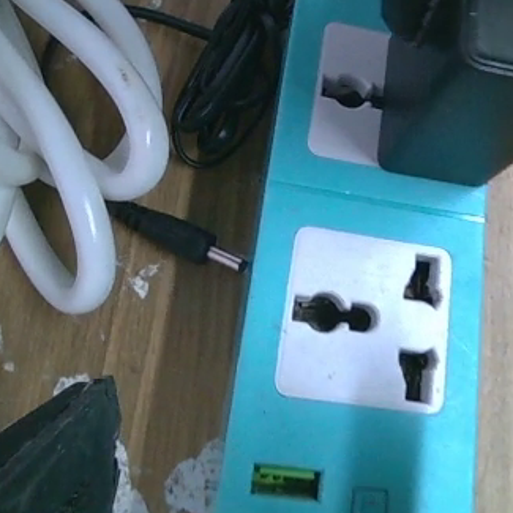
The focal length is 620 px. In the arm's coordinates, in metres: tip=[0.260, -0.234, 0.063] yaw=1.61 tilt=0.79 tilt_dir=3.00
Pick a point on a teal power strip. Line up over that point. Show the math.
Teal power strip: pixel (352, 433)
Spot straight below the gripper: (308, 416)
Offset right in the picture: about 0.008 m
Offset up in the picture: about -0.003 m
Picture right, in the arm's axes = (cos(yaw), sin(yaw)) = (cos(1.61), sin(1.61)) = (-0.039, 0.999)
Picture up, in the arm's axes = (-sin(yaw), cos(yaw)) = (-0.999, -0.039)
Move = offset right * picture right + offset up * picture up = 0.008 * (-0.039, 0.999) + (-0.003) * (-0.999, -0.039) = (0.003, 0.008) m
New position = tip + move = (0.260, -0.234) + (0.003, 0.008) = (0.263, -0.226) m
Length of the move = sqrt(0.003^2 + 0.008^2) = 0.009 m
Lined up before the move (within 0.02 m)? 0.009 < 0.02, so yes
